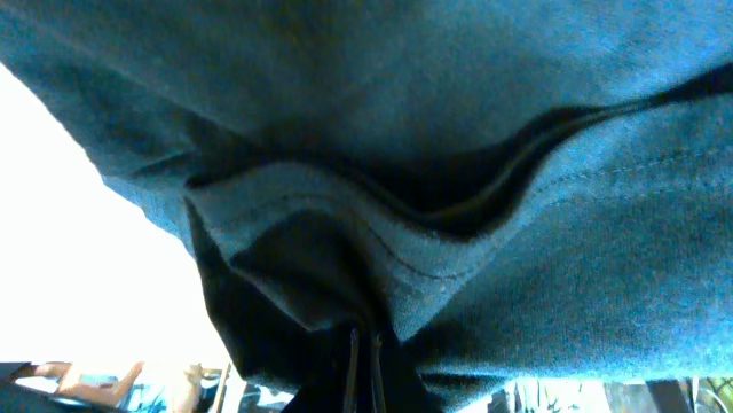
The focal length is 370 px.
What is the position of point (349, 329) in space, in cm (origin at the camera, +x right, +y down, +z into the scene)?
(-0.4, 2.8, 8.6)

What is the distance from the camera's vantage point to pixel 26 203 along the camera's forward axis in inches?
7.64

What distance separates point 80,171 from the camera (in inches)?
6.79

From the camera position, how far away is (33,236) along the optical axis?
22.2 centimetres

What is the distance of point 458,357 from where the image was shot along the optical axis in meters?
0.112

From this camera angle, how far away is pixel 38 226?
0.696 feet

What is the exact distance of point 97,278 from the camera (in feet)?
0.862

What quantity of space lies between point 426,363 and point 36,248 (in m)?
0.257

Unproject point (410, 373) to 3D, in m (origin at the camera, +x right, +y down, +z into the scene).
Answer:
(0.008, 0.030, 0.066)

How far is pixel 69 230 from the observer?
214 mm

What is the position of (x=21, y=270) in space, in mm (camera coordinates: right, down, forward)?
(-241, 43, 256)

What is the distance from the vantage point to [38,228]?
213mm

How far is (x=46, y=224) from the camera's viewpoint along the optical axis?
0.688 feet
